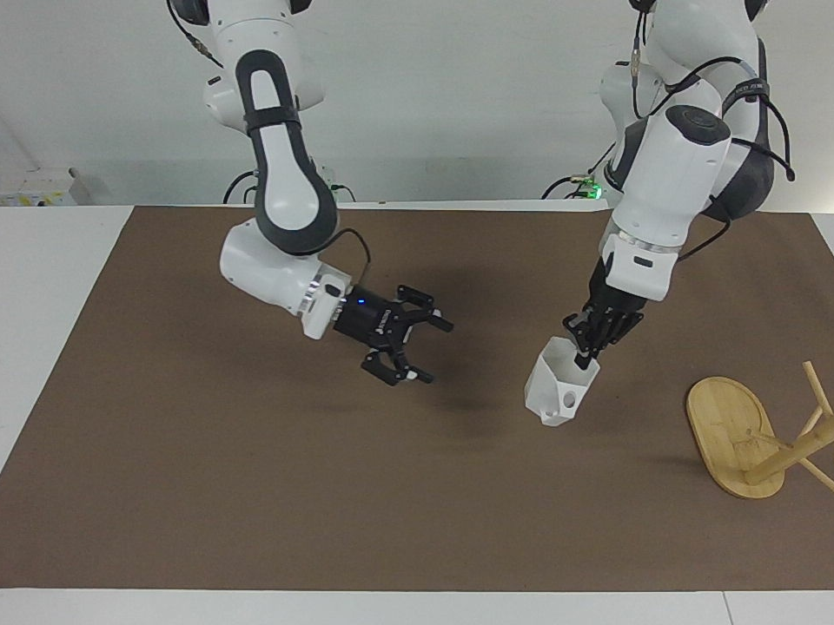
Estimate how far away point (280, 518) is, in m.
0.84
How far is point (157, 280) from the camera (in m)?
1.10
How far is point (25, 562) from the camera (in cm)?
78.4
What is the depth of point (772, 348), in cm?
103.4
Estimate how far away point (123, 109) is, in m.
1.69
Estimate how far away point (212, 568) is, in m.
0.79
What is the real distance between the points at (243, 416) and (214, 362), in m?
0.13
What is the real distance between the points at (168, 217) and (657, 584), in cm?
120.3
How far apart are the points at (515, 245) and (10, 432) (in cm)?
99.1
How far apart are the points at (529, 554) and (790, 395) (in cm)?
57.0
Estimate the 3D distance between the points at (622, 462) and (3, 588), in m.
0.95
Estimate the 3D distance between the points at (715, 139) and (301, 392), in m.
0.76
